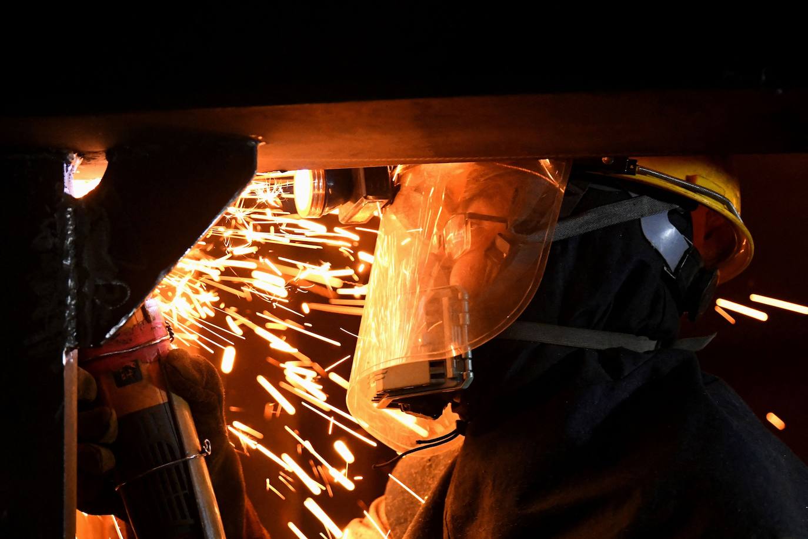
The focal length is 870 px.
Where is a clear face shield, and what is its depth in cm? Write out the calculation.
Location: (447, 285)
Edge pixels: (371, 433), (514, 162)
Size in the image = √((514 - 371)² + (433 - 162)²) = 306 px
Real size ≈ 26.8 cm
Distance = focal length · real size / size in the image = 870 · 26.8 / 306 = 76.2 cm
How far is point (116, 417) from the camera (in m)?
0.82
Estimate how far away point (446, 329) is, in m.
0.74
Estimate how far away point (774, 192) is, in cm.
107.0
